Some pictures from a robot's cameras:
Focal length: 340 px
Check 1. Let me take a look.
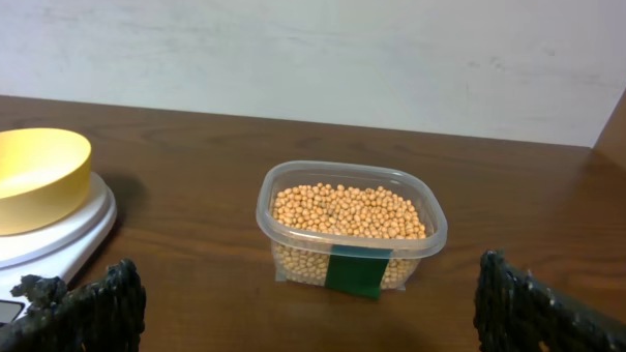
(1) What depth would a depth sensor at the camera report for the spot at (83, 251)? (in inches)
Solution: 11.0 inches
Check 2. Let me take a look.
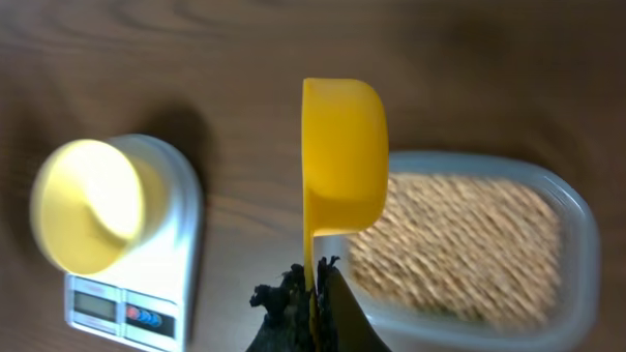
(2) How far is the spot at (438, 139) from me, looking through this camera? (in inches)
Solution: 11.6 inches
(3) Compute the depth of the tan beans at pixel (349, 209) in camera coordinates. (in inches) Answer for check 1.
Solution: 12.3 inches
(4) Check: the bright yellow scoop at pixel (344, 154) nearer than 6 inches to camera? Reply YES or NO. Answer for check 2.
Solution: YES
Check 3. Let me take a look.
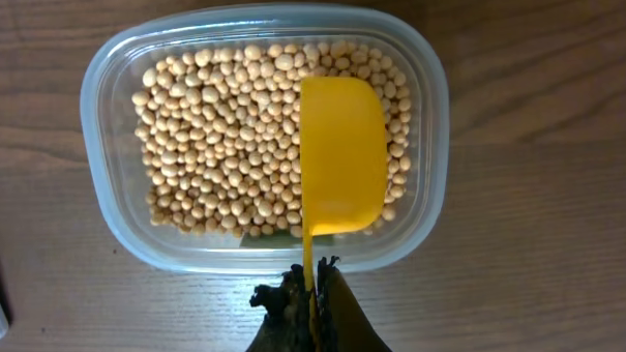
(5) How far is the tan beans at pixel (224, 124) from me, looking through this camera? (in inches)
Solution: 6.5 inches
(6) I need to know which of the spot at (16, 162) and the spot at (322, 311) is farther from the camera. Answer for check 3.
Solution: The spot at (16, 162)
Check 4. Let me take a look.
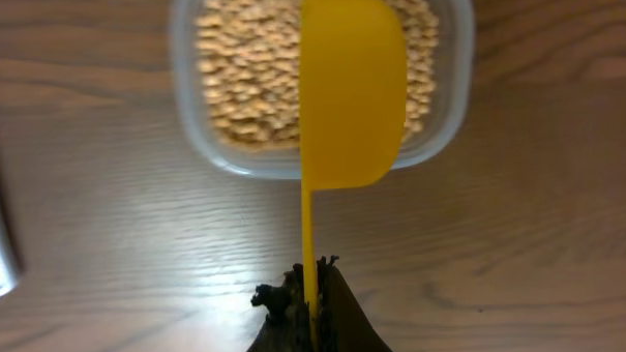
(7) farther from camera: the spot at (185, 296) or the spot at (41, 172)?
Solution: The spot at (185, 296)
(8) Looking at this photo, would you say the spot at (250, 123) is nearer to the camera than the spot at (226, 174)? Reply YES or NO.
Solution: YES
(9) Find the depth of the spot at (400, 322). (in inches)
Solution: 13.0 inches
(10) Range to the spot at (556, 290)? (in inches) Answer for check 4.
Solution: 13.9 inches
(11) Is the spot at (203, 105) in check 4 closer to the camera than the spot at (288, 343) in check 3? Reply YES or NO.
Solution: NO
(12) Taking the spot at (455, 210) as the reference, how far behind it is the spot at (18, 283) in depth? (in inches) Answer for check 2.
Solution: 6.8 inches
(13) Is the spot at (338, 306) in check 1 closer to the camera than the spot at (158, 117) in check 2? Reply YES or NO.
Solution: YES
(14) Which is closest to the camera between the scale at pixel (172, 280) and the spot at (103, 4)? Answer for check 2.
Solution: The scale at pixel (172, 280)
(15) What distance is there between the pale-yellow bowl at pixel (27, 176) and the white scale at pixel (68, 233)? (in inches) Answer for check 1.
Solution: 3.7 inches
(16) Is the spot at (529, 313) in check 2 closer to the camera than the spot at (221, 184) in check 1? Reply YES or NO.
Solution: YES
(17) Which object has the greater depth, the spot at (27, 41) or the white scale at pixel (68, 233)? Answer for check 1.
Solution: The spot at (27, 41)
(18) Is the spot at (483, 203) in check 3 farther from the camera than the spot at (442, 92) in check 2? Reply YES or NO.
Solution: NO
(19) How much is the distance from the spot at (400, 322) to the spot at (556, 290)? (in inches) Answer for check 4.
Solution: 6.7 inches
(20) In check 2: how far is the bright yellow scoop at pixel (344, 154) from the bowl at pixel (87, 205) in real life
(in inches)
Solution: 13.0 inches
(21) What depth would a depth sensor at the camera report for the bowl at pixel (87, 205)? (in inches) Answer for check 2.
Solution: 12.9 inches
